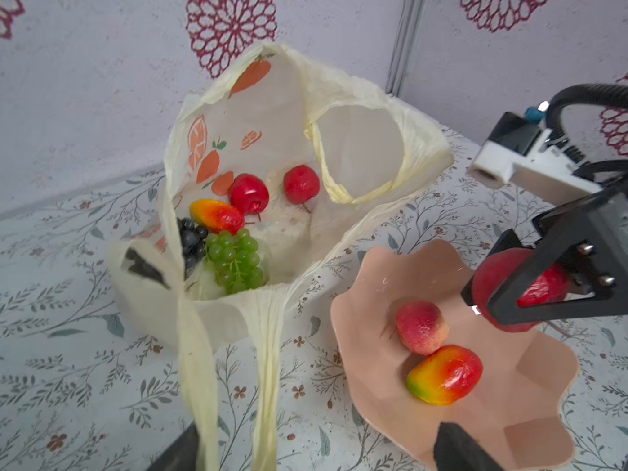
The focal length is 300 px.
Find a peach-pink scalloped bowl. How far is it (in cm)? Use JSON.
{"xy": [506, 413], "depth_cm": 30.8}
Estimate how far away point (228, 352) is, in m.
0.345
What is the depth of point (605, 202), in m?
0.172
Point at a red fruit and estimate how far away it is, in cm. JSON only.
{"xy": [248, 192], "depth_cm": 43.5}
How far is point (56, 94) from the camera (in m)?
0.412
